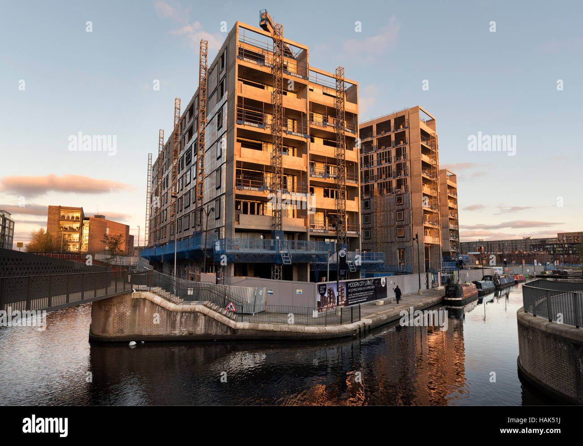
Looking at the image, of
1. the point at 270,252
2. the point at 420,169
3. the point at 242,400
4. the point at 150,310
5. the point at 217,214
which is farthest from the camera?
the point at 420,169

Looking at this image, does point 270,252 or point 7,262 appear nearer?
point 7,262

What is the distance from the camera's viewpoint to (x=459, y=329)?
27.7 metres

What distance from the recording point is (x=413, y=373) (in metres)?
16.4

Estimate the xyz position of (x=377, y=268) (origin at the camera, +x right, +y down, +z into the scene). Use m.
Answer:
(13.55, 7.11, 51.06)

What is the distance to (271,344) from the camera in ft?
69.8

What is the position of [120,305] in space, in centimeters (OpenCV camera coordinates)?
(-1175, 565, 2241)

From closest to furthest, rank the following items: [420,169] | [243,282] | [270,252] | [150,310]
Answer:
[150,310]
[243,282]
[270,252]
[420,169]

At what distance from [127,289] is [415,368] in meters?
19.0

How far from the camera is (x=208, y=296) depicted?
25469mm

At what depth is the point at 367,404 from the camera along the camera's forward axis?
42.0ft

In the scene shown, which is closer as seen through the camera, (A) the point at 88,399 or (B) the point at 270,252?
(A) the point at 88,399

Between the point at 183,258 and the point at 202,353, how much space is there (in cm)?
3919

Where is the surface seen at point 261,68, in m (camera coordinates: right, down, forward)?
(-4.01, -20.43, 43.09)

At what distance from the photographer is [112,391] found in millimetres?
14461

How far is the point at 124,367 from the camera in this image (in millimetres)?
17594

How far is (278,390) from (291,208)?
32165 mm

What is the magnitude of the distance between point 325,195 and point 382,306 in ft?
74.6

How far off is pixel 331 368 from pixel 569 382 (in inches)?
385

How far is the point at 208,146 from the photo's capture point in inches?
2040

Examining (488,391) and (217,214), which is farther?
(217,214)

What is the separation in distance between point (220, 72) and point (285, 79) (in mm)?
9813

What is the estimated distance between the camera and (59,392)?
1422cm
